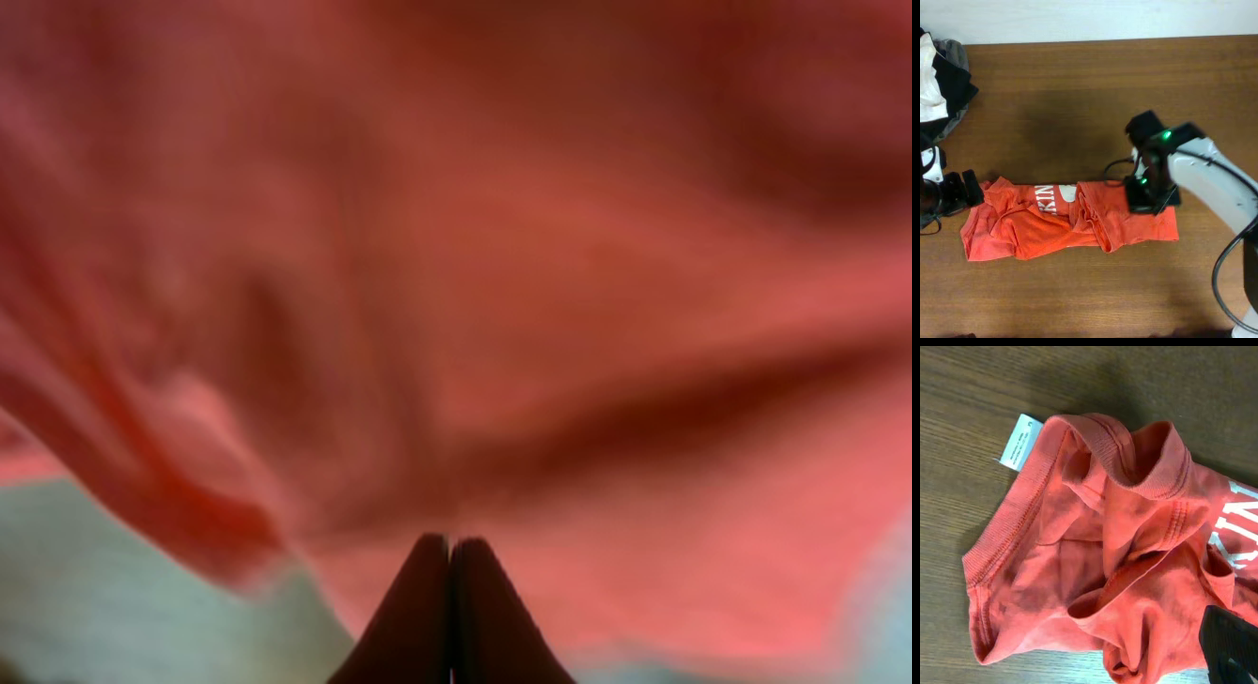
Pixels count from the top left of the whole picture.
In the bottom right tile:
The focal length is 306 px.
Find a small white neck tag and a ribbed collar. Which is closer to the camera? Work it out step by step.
Small white neck tag: pixel (1018, 441), depth ≈ 19.2 cm
Ribbed collar: pixel (1129, 449), depth ≈ 16.3 cm
Depths: 16.3 < 19.2
Closer to the camera: ribbed collar
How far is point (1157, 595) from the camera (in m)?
0.191
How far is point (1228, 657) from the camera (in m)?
0.081
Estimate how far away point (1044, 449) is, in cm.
18.7
